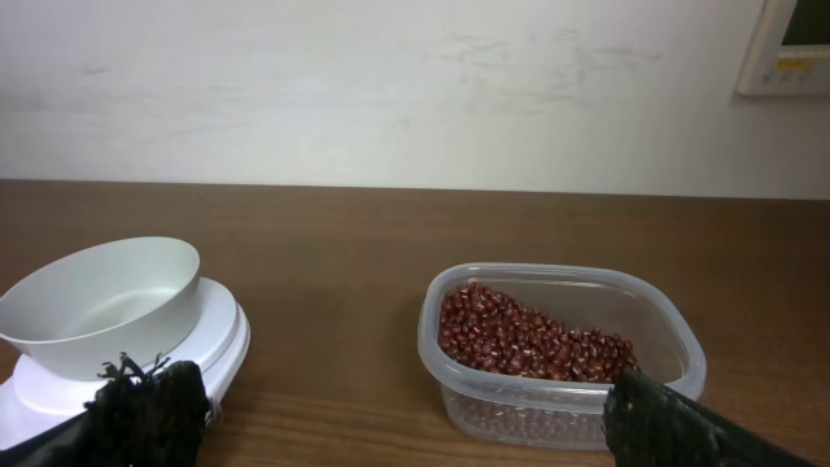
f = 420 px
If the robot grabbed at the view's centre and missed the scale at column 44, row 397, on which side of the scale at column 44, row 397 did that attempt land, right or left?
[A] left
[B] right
B
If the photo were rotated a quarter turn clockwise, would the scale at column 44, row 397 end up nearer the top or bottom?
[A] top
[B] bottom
A
